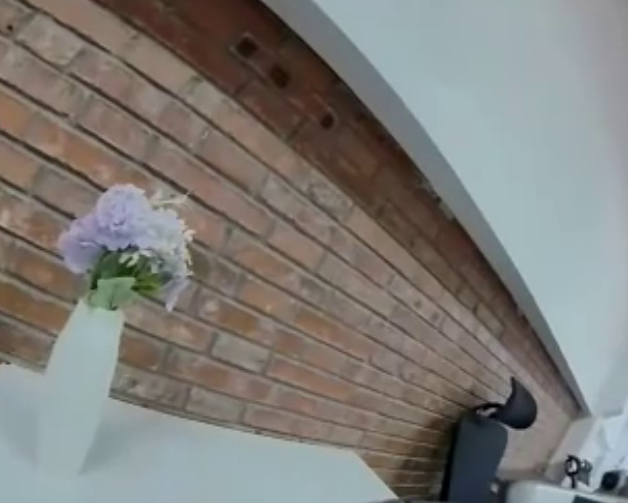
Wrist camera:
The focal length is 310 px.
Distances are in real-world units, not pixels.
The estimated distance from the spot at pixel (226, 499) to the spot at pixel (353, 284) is 49 cm.
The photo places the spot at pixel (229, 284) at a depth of 59 cm.
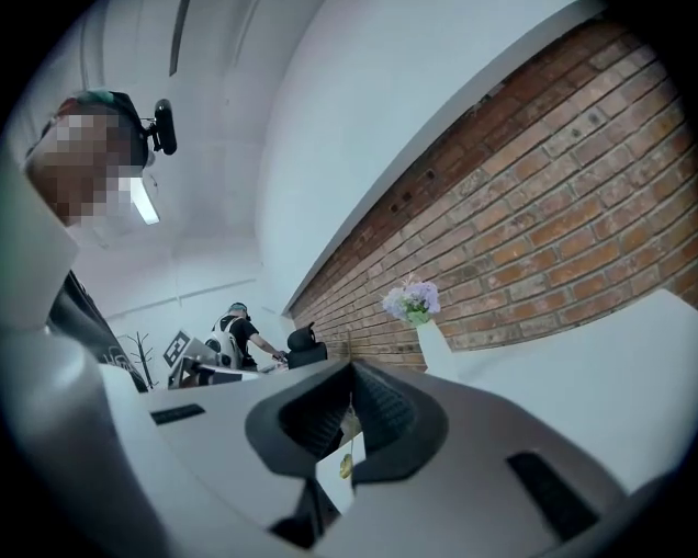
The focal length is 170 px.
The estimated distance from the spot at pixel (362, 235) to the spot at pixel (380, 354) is 70 cm.
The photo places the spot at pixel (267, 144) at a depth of 139 cm.
